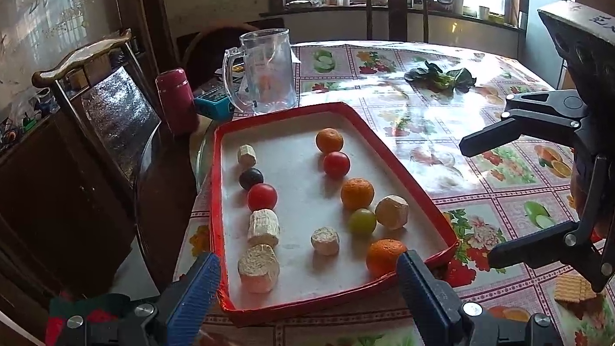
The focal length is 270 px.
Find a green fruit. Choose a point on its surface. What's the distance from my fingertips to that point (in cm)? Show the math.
Where the fingertips would meet: at (307, 252), depth ≈ 13.1 cm
Green fruit: at (362, 221), depth ≈ 24.1 cm
Forward = object depth - fingertip depth = 24.1 - 13.1 = 11.0 cm
Right of the fingertips ≈ 5.0 cm
Down from the fingertips ≈ 0.1 cm
Straight-line distance = sqrt(forward^2 + right^2 + down^2) = sqrt(11.0^2 + 5.0^2 + 0.1^2) = 12.1 cm
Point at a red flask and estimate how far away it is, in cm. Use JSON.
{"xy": [175, 105], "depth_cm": 47.6}
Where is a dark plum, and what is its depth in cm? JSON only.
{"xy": [250, 178], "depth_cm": 30.3}
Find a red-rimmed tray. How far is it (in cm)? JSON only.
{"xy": [422, 197], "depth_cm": 25.3}
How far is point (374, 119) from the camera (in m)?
0.427
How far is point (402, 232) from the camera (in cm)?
24.9
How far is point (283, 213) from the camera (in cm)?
28.4
